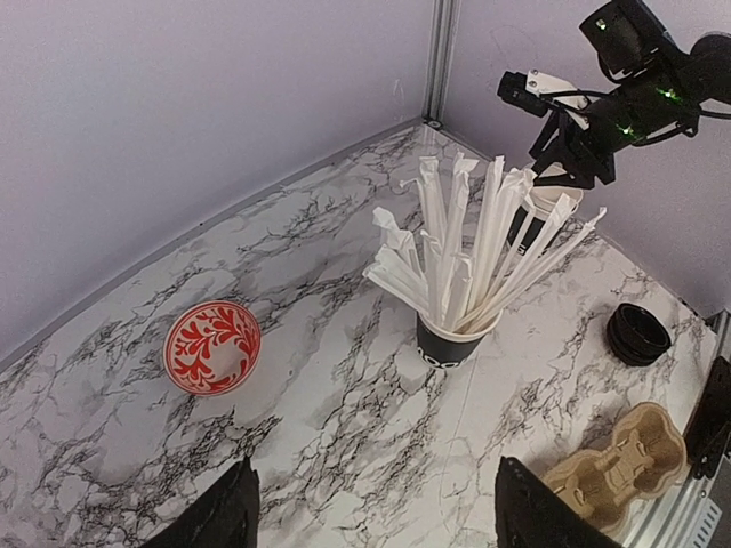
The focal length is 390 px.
Is the black paper cup seen at (446, 351) on the left or right of the gripper as seen in the photo? Should be right.
What distance is the red patterned bowl seen at (214, 341) from the robot's fingertips in inches? A rough figure will do. I estimate 15 inches.
The black paper cup seen at (446, 351) — depth in inches? A rough figure will do. Depth: 15 inches.
